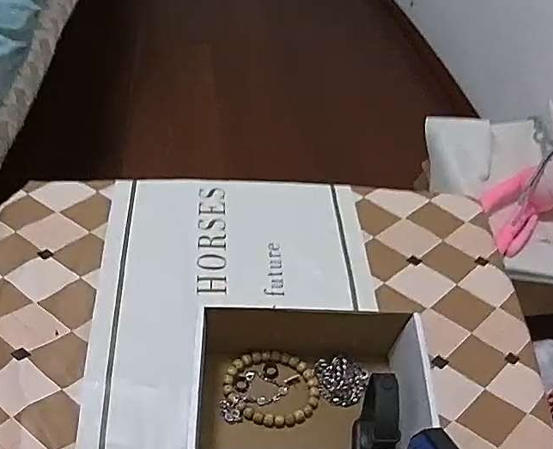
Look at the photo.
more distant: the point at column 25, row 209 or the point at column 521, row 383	point at column 25, row 209
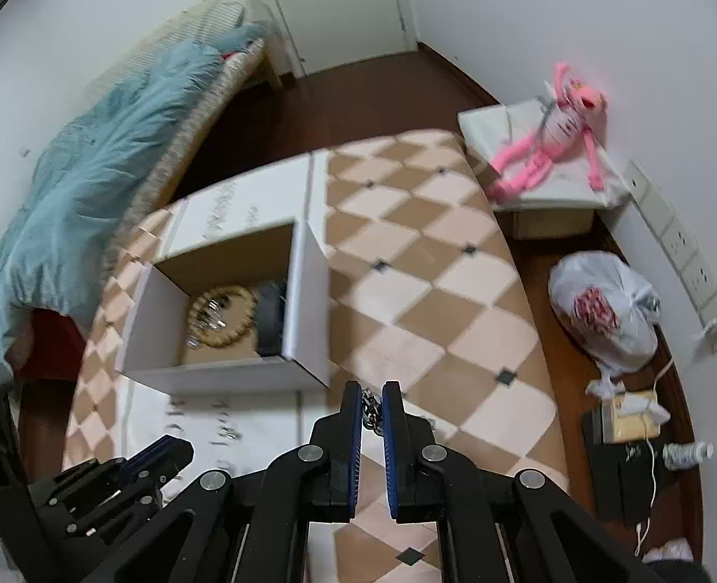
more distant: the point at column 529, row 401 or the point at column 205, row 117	point at column 205, row 117
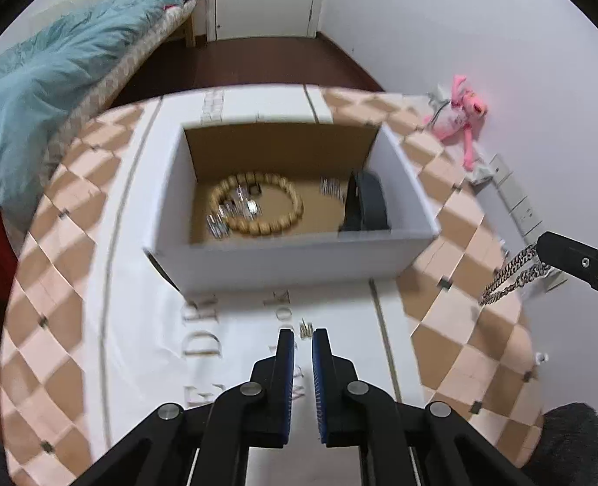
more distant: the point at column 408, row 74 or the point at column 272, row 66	point at column 272, row 66
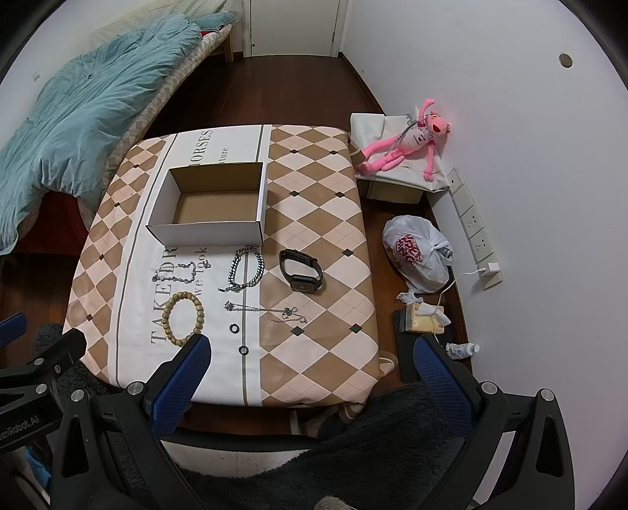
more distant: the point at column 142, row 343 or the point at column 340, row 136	point at column 340, row 136
